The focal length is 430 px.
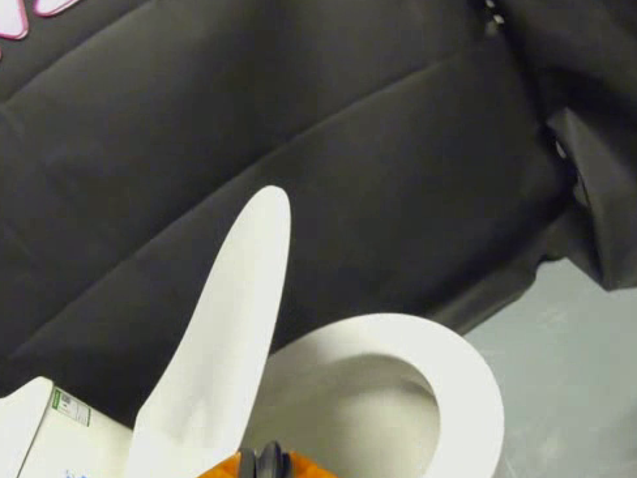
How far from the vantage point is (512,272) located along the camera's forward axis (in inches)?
38.59

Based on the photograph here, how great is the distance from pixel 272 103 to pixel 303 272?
360mm

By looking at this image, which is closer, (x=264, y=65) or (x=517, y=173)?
(x=264, y=65)

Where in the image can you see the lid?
[226, 349]

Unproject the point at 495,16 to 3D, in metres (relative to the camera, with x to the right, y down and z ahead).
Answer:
(0.387, -0.550, 0.737)

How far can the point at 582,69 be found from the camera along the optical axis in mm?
657

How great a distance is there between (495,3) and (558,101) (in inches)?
10.67

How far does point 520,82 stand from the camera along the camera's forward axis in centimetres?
81.5

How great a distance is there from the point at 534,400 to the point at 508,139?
0.62m

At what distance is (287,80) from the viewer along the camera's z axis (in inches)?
27.02

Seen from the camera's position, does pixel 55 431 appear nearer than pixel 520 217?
Yes

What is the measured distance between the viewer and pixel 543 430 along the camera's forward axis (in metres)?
0.67

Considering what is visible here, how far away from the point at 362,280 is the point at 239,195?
0.32m

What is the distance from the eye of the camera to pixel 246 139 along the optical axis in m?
0.70

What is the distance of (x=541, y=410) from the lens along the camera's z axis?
703mm

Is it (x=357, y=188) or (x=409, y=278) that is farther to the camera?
(x=409, y=278)

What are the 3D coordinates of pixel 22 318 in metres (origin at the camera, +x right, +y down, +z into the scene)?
(-0.560, 0.159, 0.662)

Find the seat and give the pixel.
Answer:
(432, 395)

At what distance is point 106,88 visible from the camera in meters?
0.60
